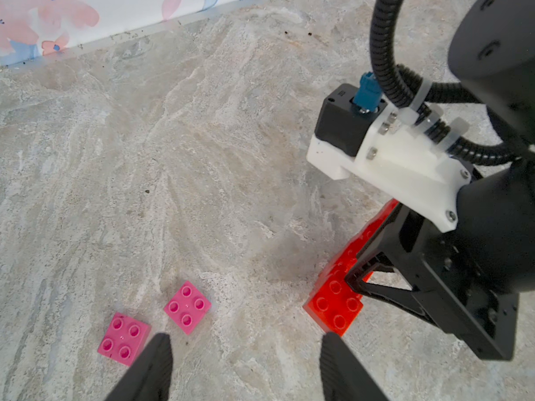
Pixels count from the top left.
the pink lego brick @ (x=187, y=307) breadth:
3.1 centimetres
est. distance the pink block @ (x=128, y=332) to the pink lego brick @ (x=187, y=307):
5.2 centimetres
